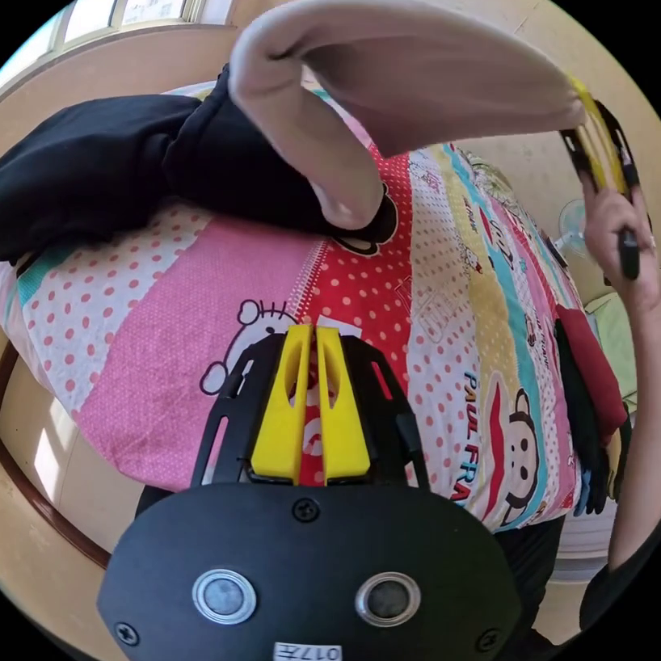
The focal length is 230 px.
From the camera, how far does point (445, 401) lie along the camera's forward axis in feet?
0.624

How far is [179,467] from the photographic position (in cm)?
10.7

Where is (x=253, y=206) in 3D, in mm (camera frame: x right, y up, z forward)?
(-72, 118, 191)

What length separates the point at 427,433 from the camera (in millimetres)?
168

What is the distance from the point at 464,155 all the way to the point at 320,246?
1321mm

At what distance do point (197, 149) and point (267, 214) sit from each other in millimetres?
92

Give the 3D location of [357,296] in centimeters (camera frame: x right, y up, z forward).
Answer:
(2.4, 3.1, 20.2)

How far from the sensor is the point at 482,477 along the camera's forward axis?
0.563 feet

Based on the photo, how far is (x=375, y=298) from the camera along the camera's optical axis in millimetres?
211

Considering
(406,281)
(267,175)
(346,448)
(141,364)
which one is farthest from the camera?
(406,281)

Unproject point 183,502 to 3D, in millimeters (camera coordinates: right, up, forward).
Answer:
(-37, -45, 41)

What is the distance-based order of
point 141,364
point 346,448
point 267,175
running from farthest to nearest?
point 267,175 → point 141,364 → point 346,448

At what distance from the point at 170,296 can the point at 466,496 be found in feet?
1.008

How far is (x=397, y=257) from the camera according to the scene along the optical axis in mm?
260

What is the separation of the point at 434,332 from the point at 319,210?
0.170 meters

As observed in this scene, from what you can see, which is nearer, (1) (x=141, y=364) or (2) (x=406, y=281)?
(1) (x=141, y=364)

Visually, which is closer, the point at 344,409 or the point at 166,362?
the point at 344,409

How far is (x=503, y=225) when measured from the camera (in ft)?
1.940

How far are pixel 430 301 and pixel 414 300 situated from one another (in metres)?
0.027

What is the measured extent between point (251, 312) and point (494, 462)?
28.4cm

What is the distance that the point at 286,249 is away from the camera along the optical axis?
202 millimetres

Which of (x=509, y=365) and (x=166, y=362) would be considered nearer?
(x=166, y=362)

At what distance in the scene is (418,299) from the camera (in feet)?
0.779
